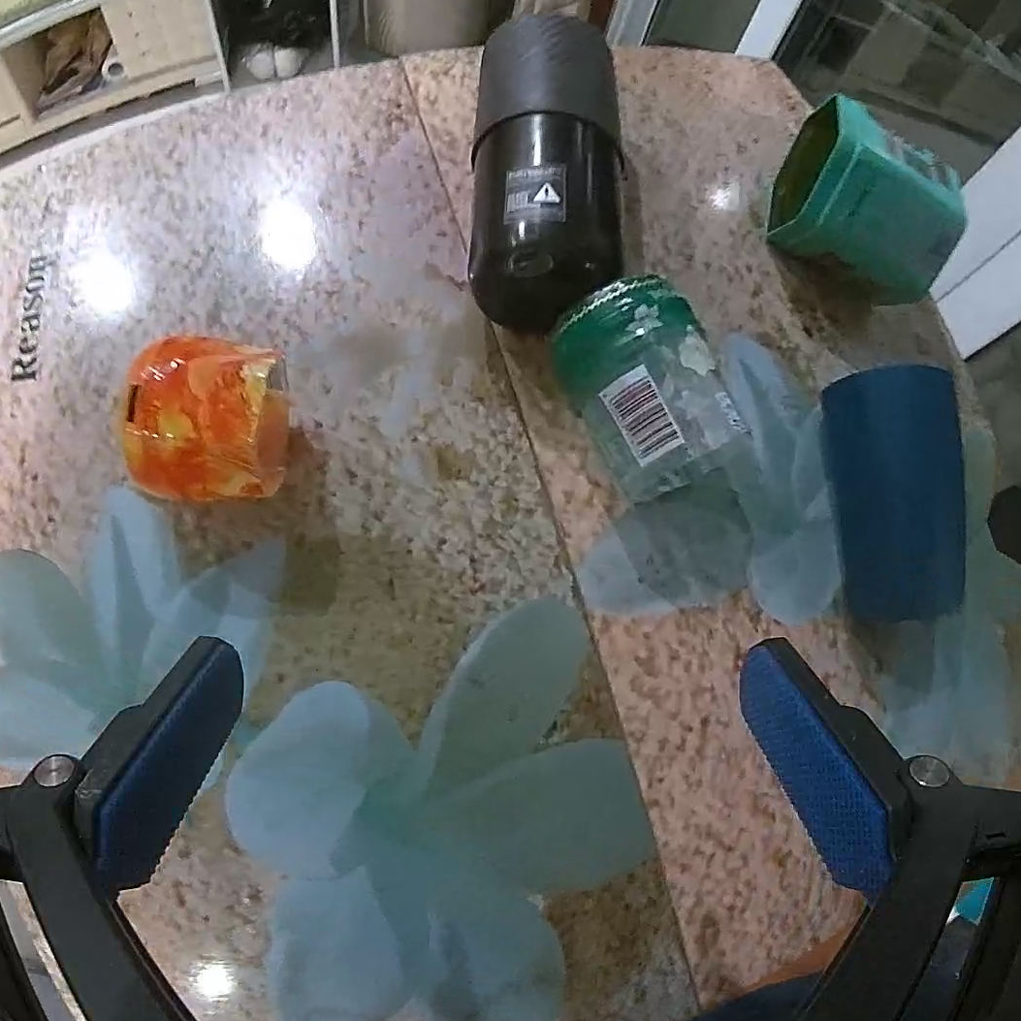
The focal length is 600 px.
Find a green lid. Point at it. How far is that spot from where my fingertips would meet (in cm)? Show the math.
Where the fingertips would meet: at (499, 630), depth ~ 13.1 cm
Green lid: at (596, 338), depth ~ 22.1 cm
Forward = object depth - fingertip depth = 22.1 - 13.1 = 9.0 cm
Right of the fingertips ~ 3.7 cm
Down from the fingertips ~ -8.7 cm
Straight-line distance = sqrt(forward**2 + right**2 + down**2) = sqrt(9.0**2 + 3.7**2 + (-8.7)**2) = 13.1 cm
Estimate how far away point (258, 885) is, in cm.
19.4
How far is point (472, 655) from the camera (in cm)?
23.5
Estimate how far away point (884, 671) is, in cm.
25.3
